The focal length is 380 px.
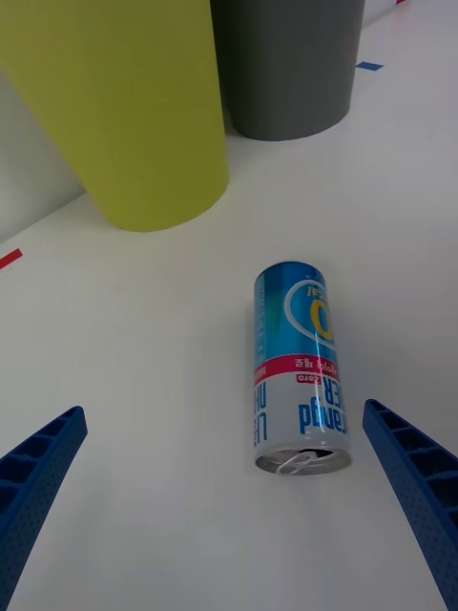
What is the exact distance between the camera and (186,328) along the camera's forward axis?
0.308m

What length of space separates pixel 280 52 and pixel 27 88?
0.244m

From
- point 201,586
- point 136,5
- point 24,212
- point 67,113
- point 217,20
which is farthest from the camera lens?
point 24,212

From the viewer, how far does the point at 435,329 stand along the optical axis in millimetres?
257

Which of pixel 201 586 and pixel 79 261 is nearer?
pixel 201 586

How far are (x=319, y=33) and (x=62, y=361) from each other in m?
0.394

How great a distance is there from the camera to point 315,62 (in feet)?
1.273

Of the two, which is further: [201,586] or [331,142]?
[331,142]

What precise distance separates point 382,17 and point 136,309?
0.681 m

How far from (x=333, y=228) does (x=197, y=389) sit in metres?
0.193

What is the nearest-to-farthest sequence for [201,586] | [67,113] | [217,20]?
[201,586]
[67,113]
[217,20]

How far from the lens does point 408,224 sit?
0.326 metres

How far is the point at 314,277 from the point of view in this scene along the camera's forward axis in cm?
25.9

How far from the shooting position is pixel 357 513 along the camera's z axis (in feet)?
0.659

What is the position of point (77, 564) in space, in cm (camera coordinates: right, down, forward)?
(-8.6, 14.8, 21.3)

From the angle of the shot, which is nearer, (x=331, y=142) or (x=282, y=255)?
(x=282, y=255)

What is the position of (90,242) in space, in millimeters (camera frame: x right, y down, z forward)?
(-150, -70, 408)

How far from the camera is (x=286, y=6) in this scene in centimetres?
34.4

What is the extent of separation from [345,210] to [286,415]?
23.3cm

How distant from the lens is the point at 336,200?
36.8cm

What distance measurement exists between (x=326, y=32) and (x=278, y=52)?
0.165 ft

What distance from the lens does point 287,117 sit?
0.433 metres

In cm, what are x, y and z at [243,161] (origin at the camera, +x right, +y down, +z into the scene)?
(1.9, -17.4, 44.6)
